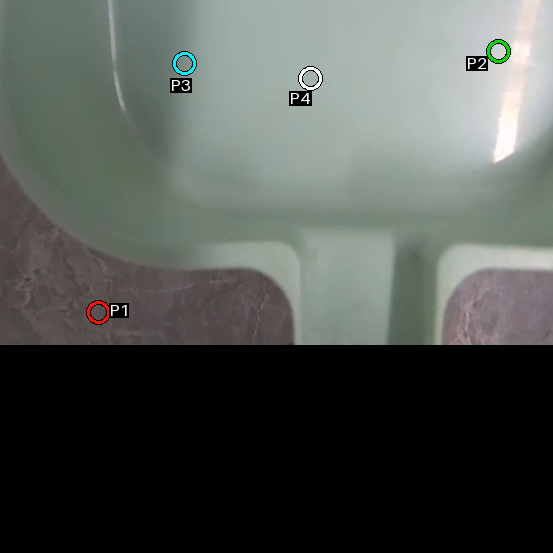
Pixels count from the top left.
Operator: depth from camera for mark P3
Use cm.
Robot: 11.5 centimeters.
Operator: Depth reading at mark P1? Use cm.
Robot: 17.5 centimeters.
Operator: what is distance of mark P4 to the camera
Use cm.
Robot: 11.0 centimeters.
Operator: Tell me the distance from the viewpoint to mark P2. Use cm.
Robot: 9.7 centimeters.
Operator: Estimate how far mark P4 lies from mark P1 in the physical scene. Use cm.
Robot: 11.8 centimeters.
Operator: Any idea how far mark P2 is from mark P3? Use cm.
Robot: 8.2 centimeters.
